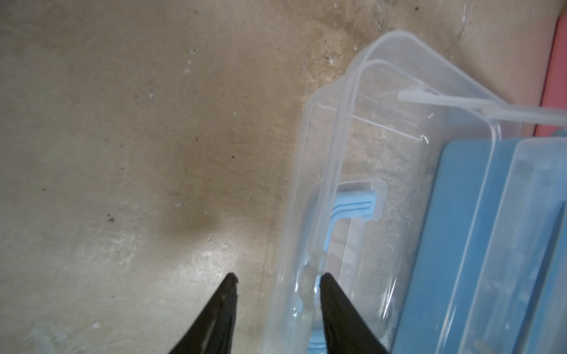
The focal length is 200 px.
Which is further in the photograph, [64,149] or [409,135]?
[409,135]

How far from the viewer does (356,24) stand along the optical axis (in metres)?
0.138

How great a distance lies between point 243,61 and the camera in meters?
0.112

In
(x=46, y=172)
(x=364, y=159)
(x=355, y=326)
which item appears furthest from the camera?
(x=364, y=159)

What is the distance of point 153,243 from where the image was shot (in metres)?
0.107

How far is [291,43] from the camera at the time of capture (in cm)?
12.1

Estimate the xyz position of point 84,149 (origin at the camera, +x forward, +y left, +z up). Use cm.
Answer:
(9.0, 8.9, 1.1)

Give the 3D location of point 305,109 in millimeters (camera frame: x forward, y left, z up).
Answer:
(132, -16, 41)

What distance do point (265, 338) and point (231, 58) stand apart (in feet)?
0.587

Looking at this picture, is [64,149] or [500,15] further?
[500,15]

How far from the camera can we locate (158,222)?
0.349 feet

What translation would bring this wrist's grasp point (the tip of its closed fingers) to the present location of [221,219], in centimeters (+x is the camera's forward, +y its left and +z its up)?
(2.5, 3.6, 2.5)

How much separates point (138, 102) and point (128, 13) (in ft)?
0.119

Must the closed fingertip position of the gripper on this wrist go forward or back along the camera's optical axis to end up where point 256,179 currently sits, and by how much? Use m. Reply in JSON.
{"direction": "forward", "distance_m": 0.030}

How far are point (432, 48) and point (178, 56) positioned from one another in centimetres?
20.4

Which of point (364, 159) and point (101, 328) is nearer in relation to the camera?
point (101, 328)

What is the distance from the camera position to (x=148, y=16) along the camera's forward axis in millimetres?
92

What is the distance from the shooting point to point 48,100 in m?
0.083

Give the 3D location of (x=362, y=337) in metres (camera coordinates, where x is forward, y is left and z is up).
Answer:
(0.060, -0.025, -0.046)

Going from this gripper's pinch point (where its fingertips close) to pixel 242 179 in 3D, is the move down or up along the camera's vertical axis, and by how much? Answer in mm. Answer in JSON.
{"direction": "up", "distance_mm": 48}

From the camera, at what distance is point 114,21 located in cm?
8.8

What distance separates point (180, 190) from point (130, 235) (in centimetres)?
3.2

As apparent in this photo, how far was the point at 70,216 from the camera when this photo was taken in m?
0.091

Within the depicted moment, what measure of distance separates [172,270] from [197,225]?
0.028 m

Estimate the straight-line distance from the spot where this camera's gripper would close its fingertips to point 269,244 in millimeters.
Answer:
42

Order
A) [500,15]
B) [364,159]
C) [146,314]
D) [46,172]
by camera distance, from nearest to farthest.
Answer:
1. [46,172]
2. [146,314]
3. [364,159]
4. [500,15]

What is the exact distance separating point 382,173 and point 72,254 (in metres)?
0.205
